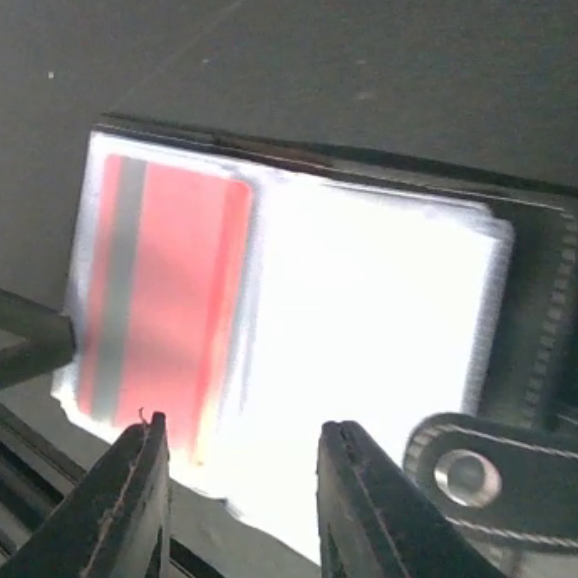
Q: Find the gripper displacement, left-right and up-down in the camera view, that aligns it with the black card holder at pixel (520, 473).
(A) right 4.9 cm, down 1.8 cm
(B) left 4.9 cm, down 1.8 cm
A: (A) right 4.9 cm, down 1.8 cm
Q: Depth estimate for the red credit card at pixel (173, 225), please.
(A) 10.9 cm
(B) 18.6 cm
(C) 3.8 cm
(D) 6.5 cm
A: (B) 18.6 cm
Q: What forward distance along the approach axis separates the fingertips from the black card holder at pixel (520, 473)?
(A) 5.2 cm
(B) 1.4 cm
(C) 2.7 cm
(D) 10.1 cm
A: (B) 1.4 cm
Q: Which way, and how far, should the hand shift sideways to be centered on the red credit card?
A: left 1.9 cm
